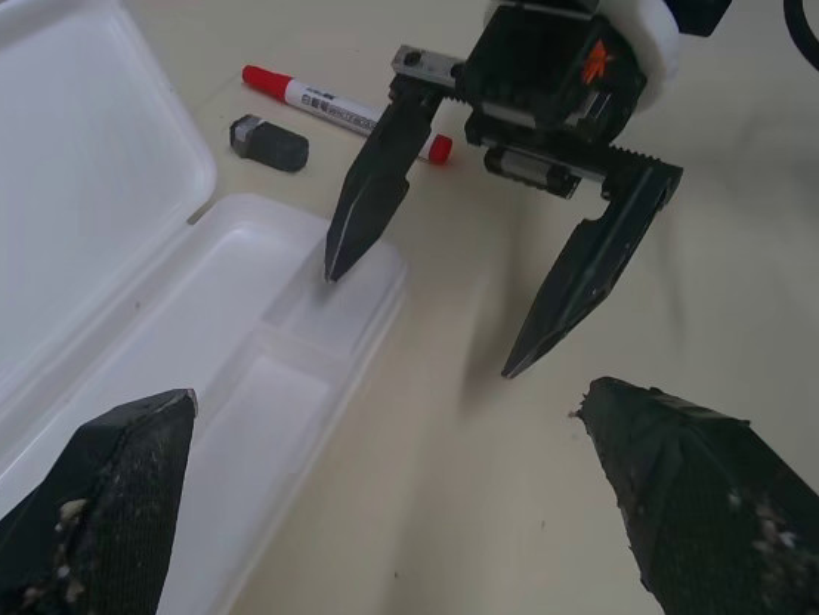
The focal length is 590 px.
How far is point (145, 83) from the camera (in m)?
0.22
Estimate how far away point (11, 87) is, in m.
0.18
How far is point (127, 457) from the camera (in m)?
0.07
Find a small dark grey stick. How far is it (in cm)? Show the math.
Position in the image: (271, 142)
Endpoints: (230, 131), (308, 157)
Size in the image = √((308 - 230)² + (157 - 131)²) = 82 px
Real size ≈ 4.1 cm
Distance = focal length · real size / size in the image = 590 · 4.1 / 82 = 29.5 cm
